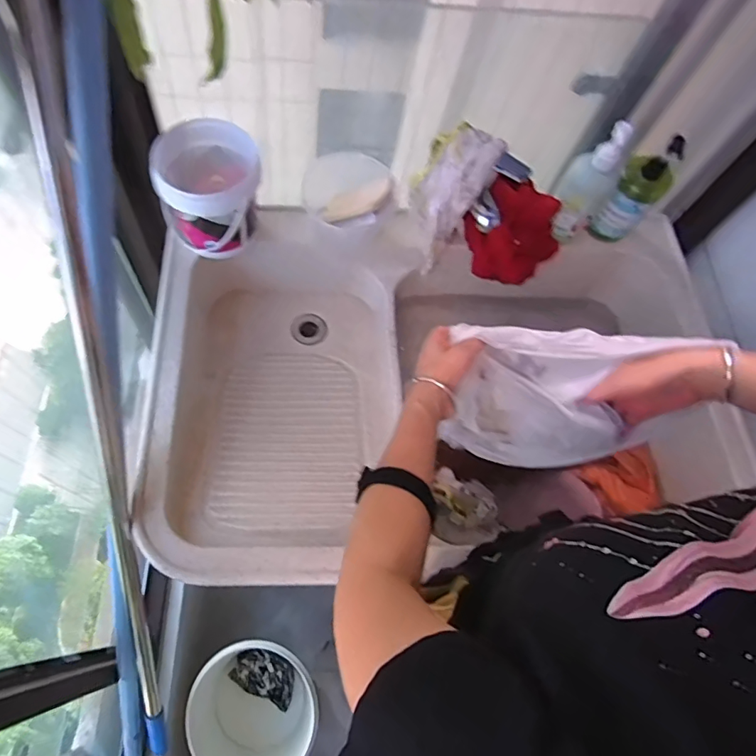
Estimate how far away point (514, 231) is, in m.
0.716
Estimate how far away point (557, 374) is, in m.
0.566
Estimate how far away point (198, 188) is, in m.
0.668
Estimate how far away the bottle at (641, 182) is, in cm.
73.5
